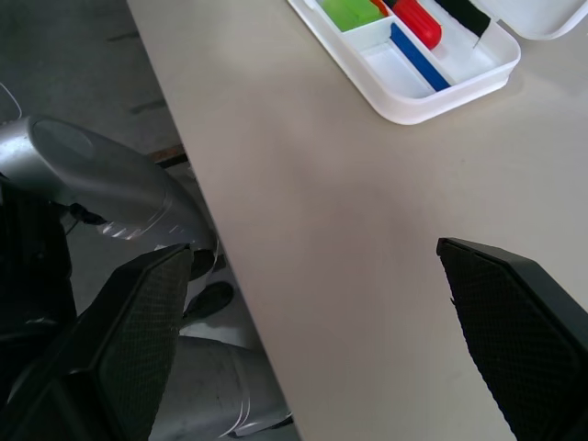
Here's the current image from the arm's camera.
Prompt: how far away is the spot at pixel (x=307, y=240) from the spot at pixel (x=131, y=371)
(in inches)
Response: 4 in

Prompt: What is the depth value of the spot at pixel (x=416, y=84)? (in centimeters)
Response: 20 cm

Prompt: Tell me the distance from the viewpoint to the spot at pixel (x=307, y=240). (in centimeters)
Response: 17 cm

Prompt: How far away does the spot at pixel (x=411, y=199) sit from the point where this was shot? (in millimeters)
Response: 176 mm

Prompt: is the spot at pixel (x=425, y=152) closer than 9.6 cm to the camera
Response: no

